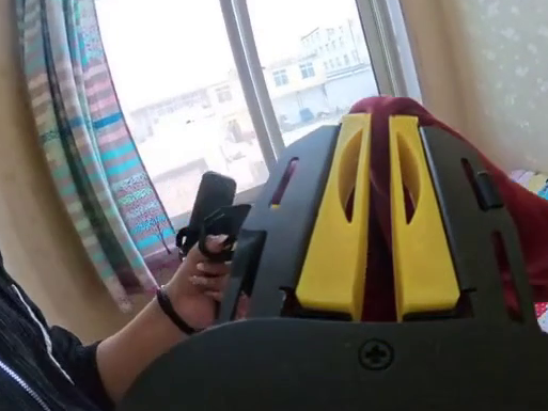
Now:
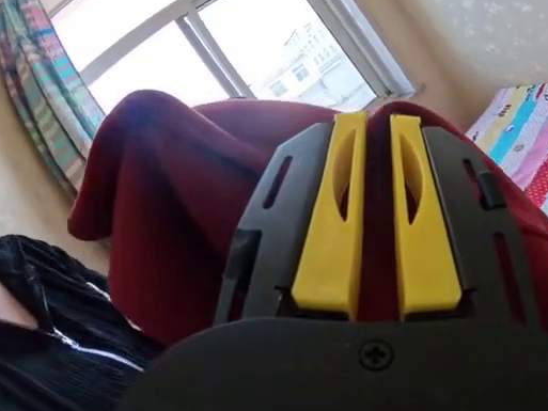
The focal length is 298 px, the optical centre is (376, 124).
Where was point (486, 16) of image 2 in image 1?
[534, 92]
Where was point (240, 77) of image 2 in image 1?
[257, 54]
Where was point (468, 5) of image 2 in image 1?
[520, 74]
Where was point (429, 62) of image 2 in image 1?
[455, 114]
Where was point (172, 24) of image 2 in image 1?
out of view
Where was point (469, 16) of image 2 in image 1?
[516, 85]
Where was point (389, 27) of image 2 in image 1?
[429, 64]
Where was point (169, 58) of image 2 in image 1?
[190, 3]
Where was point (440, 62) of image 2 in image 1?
[465, 118]
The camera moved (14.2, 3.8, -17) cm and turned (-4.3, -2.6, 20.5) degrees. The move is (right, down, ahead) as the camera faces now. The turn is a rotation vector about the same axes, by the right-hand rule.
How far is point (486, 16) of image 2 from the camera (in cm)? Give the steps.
Match in image 1: (534, 92)
Lens distortion: too large to triangulate
Depth by eye ≈ 151.3 cm
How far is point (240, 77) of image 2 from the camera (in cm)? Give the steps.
Match in image 1: (257, 54)
Lens distortion: too large to triangulate
Depth by eye ≈ 166.3 cm
